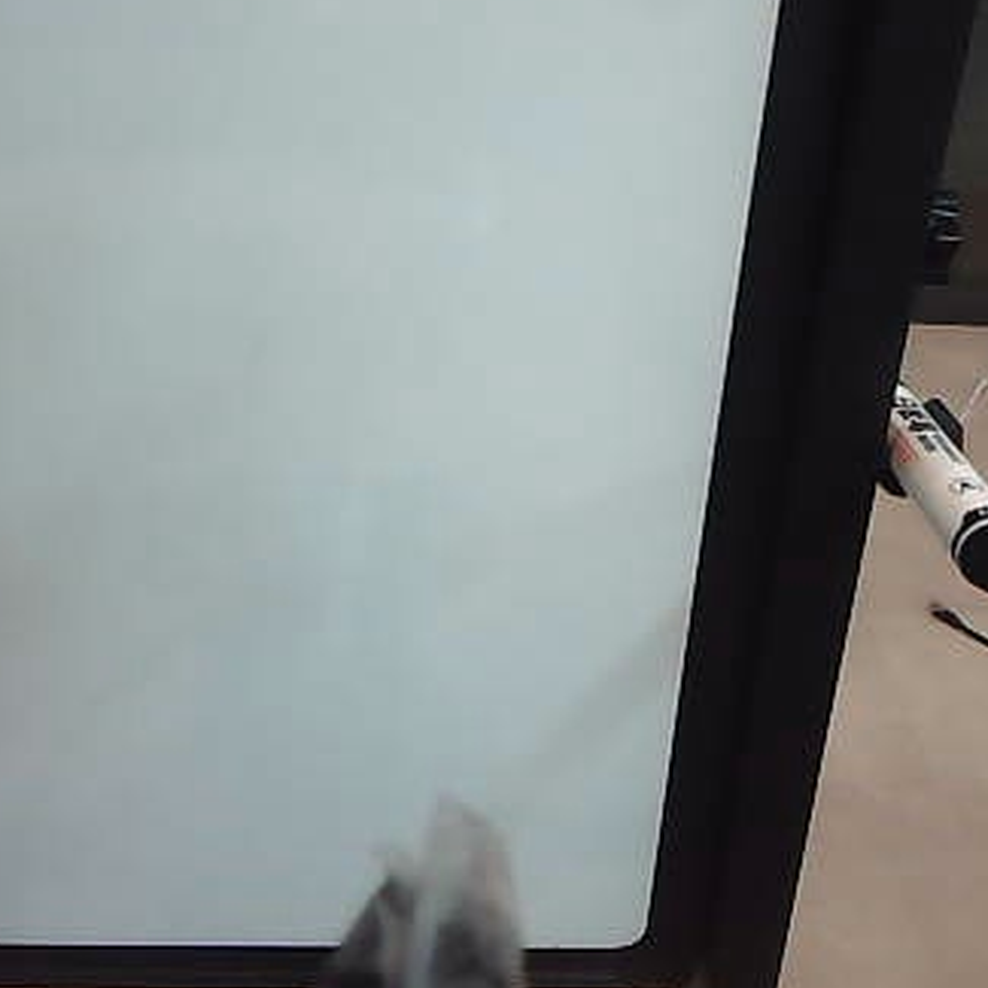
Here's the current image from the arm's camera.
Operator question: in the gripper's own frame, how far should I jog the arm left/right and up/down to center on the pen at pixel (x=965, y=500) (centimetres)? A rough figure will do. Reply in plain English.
To line the gripper up with the pen at pixel (x=965, y=500) in its own frame, it should move 9 centimeters to the right and 9 centimeters down.
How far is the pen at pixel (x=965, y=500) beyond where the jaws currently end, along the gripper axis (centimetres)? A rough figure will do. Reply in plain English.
Along where the gripper points, the separation between its tips and the pen at pixel (x=965, y=500) is 17 centimeters.
